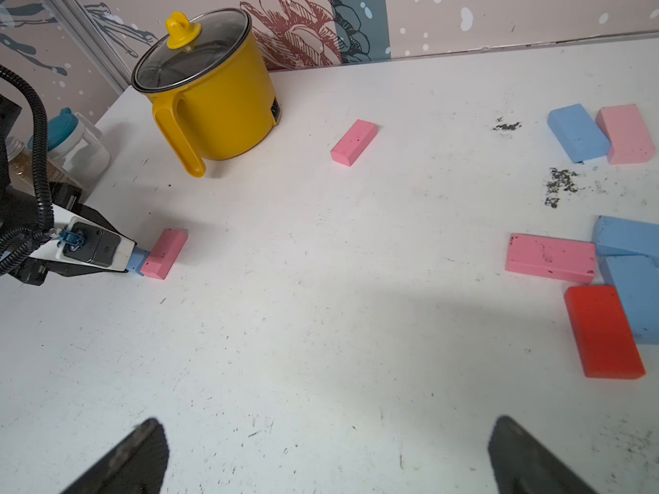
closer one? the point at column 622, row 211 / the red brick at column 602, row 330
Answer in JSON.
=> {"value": "red brick at column 602, row 330"}
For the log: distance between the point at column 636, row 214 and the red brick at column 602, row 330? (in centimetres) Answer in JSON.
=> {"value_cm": 11.7}
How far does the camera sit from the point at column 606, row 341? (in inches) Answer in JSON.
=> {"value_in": 9.0}
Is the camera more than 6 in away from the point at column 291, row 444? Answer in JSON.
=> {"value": true}
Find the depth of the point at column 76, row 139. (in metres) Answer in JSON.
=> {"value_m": 0.518}
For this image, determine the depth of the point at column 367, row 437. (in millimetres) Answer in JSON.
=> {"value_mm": 250}
